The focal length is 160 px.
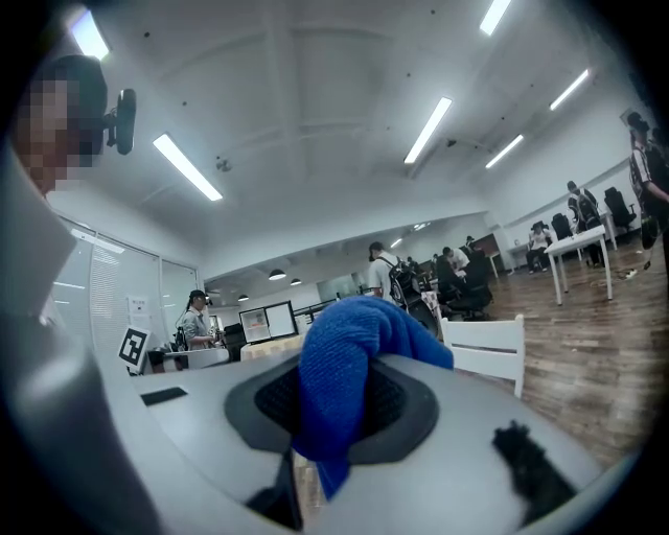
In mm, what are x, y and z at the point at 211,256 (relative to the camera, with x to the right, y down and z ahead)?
(-2638, -268, 2772)

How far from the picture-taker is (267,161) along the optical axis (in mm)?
2378

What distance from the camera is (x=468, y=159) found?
2958 mm

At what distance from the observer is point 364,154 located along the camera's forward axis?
280.8cm

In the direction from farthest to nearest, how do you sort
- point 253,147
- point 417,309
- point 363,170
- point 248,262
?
1. point 363,170
2. point 248,262
3. point 253,147
4. point 417,309

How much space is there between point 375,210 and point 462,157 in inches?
114.37

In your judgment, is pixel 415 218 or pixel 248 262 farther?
pixel 415 218

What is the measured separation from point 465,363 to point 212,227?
14.134 feet

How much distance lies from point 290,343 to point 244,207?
299.3cm

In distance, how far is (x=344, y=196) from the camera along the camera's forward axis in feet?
10.762

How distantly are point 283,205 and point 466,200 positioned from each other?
5.034 m

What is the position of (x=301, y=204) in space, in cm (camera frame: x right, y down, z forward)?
(-76.8, -138.4, 315.6)

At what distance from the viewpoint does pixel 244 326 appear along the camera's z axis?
1.967m

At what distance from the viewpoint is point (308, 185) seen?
128.18 inches

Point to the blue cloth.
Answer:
[350,366]

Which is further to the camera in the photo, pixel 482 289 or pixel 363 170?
pixel 363 170

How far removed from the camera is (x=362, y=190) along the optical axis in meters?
3.356

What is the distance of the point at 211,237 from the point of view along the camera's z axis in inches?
112.16
